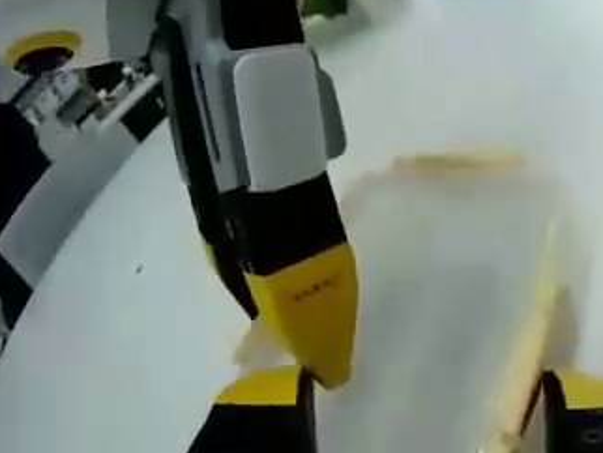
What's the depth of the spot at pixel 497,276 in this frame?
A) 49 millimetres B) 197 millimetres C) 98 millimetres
B)
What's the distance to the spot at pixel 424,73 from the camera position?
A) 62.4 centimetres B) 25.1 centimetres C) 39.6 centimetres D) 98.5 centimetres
C)
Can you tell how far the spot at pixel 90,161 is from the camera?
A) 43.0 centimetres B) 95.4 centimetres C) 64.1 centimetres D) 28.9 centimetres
B)
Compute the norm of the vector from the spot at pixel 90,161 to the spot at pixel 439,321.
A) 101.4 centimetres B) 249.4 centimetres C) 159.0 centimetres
A)
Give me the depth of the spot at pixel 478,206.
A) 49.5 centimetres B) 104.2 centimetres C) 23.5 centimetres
C)
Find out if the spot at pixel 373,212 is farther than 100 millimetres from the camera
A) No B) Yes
B)
